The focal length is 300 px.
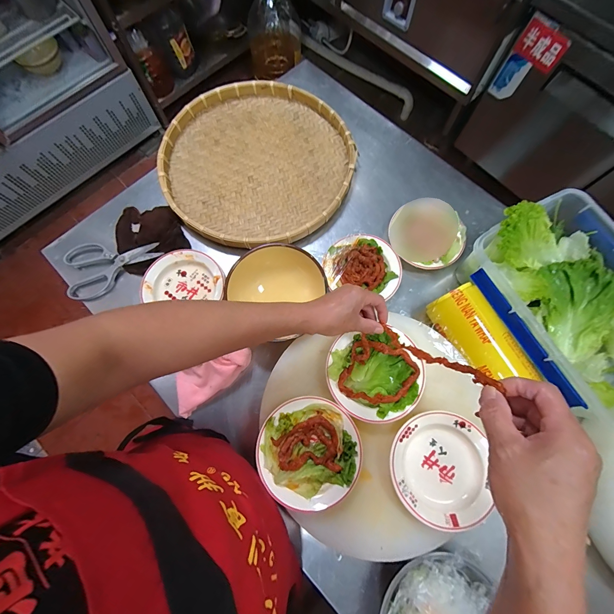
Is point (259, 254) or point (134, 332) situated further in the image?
point (259, 254)

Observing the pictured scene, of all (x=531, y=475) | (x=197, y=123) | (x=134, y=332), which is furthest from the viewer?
(x=197, y=123)

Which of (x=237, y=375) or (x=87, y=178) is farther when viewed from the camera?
(x=87, y=178)

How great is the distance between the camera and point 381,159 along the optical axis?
680 millimetres

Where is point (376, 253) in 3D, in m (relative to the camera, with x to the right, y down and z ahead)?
(0.142, -0.109, 0.603)

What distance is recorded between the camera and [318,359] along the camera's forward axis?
0.508 metres

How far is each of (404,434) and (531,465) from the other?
0.839 feet

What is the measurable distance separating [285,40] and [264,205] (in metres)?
1.304

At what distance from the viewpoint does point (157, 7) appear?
113.4cm

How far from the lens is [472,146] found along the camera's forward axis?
137.0 cm

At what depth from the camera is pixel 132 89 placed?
1239mm

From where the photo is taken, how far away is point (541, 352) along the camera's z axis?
474 millimetres

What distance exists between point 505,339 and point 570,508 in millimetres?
344

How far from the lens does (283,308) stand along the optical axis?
37.6 centimetres

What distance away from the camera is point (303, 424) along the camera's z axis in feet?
1.483

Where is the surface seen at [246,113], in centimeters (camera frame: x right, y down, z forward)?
(-14.5, -46.4, 70.9)

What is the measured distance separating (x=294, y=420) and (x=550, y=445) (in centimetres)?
32.0

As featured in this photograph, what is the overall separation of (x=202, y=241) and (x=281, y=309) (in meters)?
0.347

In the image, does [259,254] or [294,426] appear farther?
[259,254]

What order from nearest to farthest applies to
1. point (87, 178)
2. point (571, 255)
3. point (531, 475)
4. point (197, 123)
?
point (531, 475)
point (571, 255)
point (197, 123)
point (87, 178)

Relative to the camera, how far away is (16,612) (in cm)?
12.4

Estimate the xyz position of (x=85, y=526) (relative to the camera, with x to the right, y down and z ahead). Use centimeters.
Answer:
(-12.1, 12.0, 16.1)

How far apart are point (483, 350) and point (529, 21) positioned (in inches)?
40.74
